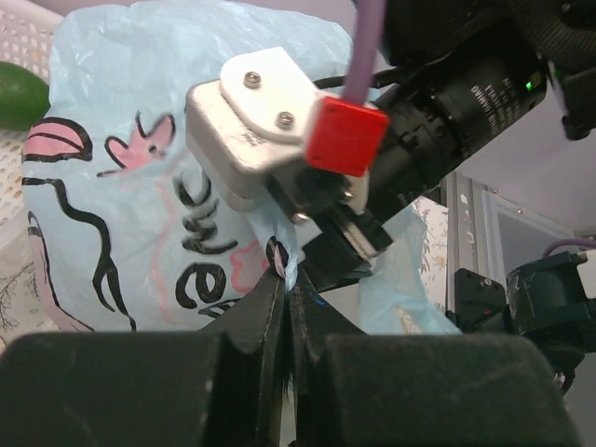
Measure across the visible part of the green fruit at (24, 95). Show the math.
Physical span ≈ 6.1 cm
Edge pixels: (24, 69), (24, 130)
Span in pixels = 130 - 69 = 61 px
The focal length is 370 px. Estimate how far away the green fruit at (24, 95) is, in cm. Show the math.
Depth = focal length * physical span / span in pixels = 370 * 6.1 / 61 = 37.0 cm
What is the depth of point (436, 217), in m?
0.53
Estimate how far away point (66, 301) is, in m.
0.17
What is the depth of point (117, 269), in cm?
16.2
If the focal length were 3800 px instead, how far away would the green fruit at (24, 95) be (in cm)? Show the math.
Depth = focal length * physical span / span in pixels = 3800 * 6.1 / 61 = 380.0 cm
